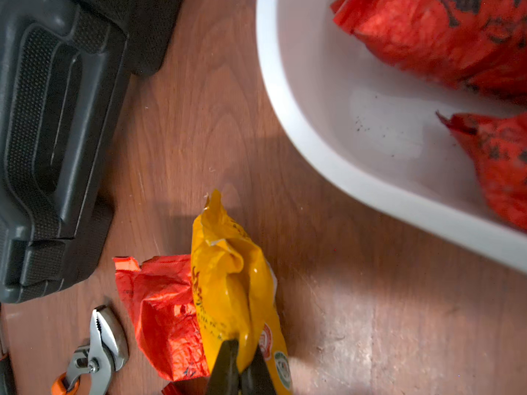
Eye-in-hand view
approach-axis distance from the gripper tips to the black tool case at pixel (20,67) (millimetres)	75
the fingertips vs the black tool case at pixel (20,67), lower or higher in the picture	lower
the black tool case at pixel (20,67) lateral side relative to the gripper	left
